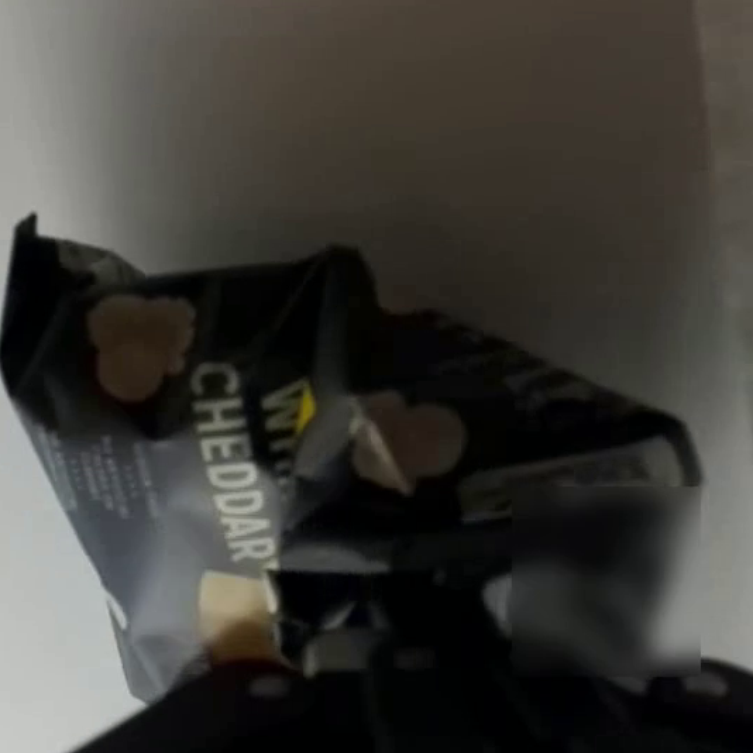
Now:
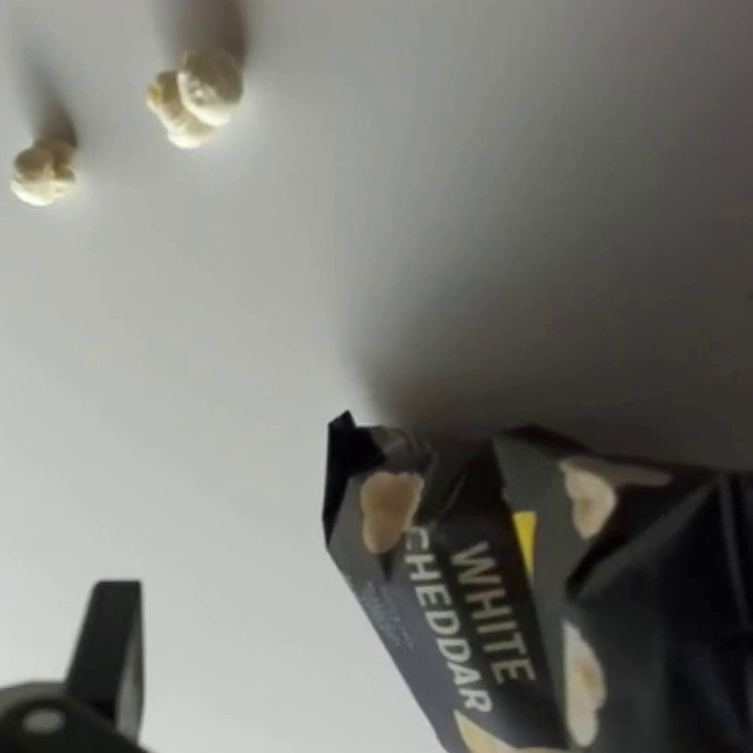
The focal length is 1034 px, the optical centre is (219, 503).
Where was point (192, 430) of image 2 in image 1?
out of view
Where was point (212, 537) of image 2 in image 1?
out of view
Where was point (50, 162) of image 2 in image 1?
out of view
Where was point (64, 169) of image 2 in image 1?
out of view
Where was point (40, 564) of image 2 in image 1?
out of view
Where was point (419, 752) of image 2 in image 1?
out of view
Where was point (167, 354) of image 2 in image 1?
out of view
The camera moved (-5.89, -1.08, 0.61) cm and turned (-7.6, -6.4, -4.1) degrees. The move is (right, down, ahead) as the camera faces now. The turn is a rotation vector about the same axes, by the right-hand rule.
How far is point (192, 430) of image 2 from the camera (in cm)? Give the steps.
Same point in image 1: out of view, so can't triangulate
Depth ≈ 28.7 cm
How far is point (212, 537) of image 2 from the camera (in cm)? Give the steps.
Same point in image 1: out of view, so can't triangulate
Depth ≈ 30.5 cm
